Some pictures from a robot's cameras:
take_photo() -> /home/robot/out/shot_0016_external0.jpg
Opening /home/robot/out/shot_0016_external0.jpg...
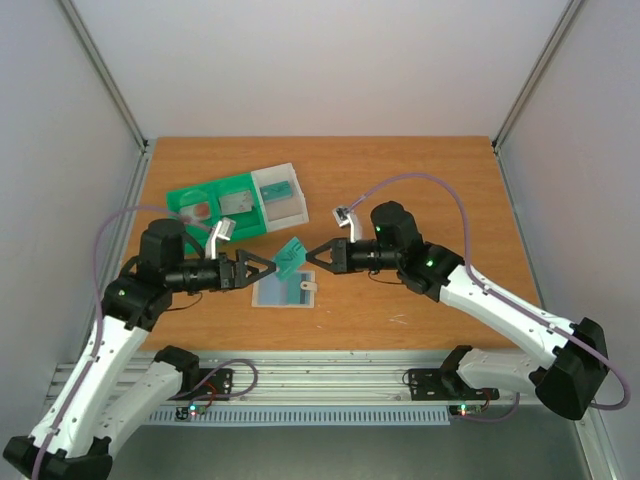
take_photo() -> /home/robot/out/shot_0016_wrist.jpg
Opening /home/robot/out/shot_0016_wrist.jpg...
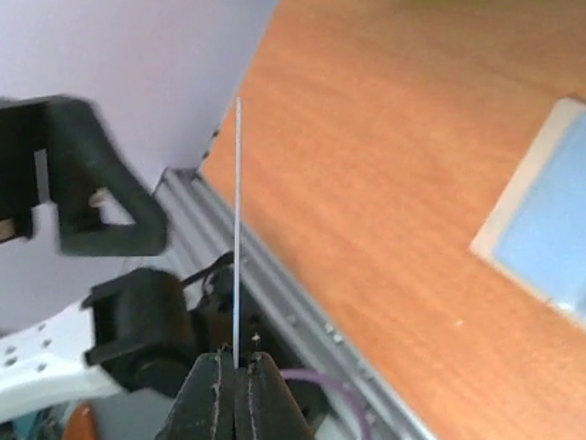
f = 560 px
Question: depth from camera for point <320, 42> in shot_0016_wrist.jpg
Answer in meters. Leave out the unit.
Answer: 0.533

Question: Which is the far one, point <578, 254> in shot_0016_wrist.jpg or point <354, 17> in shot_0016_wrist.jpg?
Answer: point <354, 17> in shot_0016_wrist.jpg

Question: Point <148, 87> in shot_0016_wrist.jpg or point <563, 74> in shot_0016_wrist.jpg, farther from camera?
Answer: point <148, 87> in shot_0016_wrist.jpg

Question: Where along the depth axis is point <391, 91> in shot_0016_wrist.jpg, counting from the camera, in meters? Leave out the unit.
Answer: 0.448

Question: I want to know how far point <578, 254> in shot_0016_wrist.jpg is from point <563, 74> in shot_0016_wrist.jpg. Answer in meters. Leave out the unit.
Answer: 0.110

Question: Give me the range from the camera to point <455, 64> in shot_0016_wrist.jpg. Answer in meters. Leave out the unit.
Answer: 0.406

